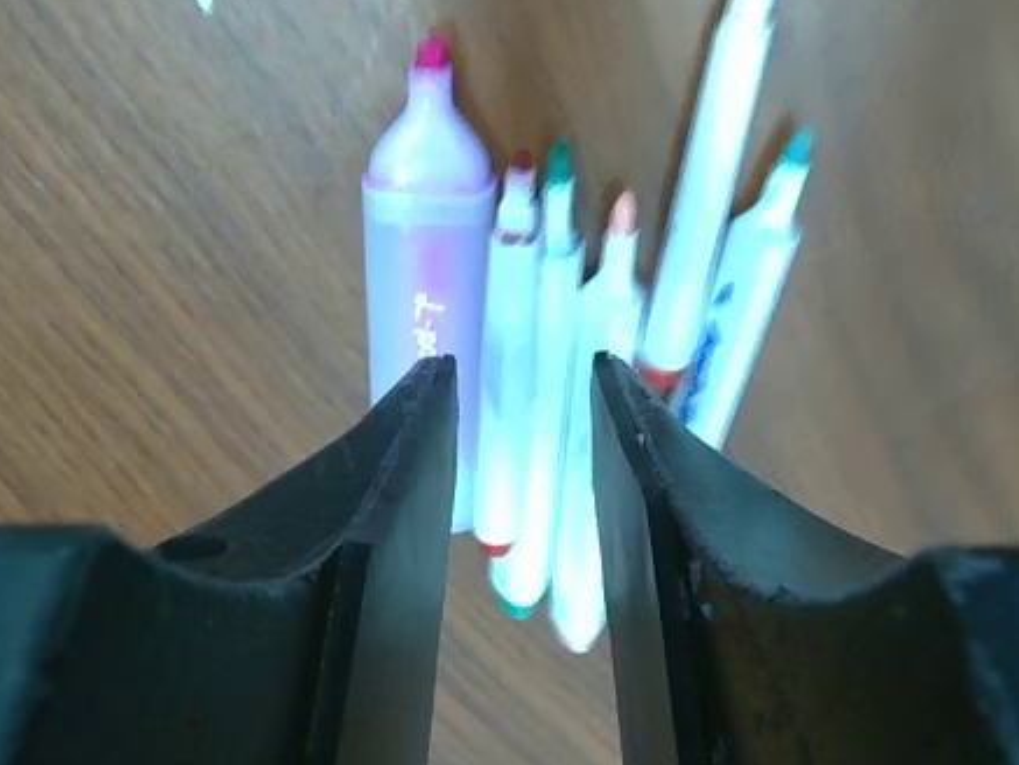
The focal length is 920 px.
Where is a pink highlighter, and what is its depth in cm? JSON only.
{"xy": [430, 183], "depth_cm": 15.9}
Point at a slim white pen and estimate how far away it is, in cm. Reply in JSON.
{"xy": [518, 574], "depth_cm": 20.0}
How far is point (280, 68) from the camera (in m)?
0.162
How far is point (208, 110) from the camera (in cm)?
16.6
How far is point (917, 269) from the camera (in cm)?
17.9
